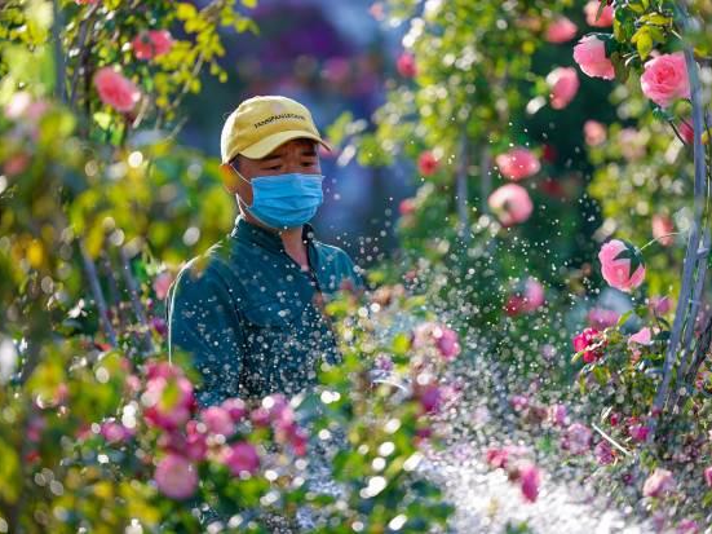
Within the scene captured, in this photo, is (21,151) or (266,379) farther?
(266,379)

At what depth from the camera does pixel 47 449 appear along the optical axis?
307 centimetres

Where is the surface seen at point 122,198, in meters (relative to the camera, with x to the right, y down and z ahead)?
(-0.25, -0.07, 2.79)

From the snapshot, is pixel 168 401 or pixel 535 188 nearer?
pixel 168 401

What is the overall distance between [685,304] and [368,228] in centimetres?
1202

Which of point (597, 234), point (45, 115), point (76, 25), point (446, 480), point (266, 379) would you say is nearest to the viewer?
point (45, 115)

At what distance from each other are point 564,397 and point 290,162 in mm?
891

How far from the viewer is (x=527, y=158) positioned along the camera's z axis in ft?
36.2

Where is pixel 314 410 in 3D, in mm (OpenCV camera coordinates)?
(-61, 211, 3788)

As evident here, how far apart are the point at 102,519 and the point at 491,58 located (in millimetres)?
8379

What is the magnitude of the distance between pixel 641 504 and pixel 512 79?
7007 mm

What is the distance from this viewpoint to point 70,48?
734 cm

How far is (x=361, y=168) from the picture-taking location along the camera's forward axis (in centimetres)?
2023

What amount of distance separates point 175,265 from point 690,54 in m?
2.44

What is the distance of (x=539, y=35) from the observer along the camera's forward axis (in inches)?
448

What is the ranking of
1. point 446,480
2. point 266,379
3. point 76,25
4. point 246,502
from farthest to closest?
point 76,25
point 266,379
point 446,480
point 246,502

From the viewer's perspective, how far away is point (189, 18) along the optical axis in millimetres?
8582

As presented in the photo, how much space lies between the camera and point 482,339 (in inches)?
332

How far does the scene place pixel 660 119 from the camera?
5589 mm

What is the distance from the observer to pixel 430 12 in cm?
1125

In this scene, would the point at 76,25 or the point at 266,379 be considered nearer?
the point at 266,379

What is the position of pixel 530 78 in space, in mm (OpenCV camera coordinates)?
(773, -836, 11425)

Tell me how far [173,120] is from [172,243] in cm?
702
